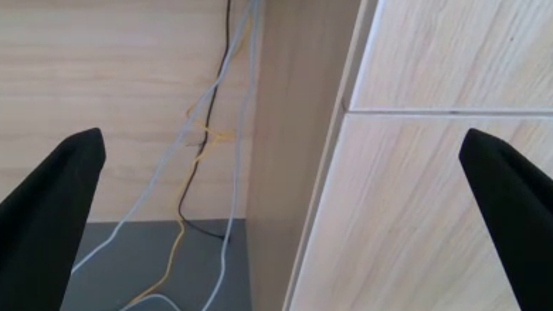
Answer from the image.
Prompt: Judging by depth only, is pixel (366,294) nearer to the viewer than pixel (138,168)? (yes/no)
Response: Yes

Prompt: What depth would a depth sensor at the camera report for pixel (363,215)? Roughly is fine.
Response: Roughly 495 mm.

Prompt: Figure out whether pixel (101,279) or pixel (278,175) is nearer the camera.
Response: Pixel (278,175) is closest.

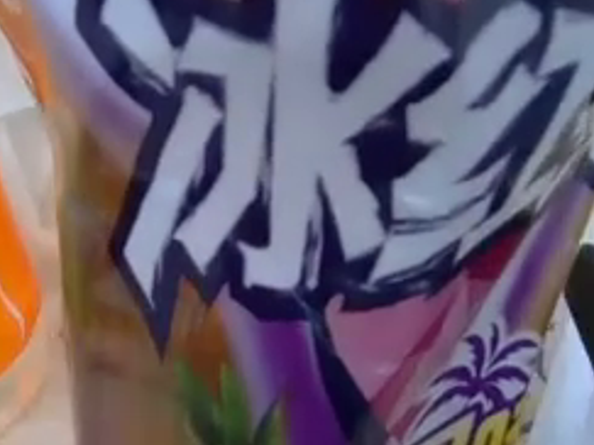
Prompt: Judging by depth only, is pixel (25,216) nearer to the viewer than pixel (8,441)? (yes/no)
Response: No

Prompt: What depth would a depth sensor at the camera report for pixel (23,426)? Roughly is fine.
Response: Roughly 163 mm.

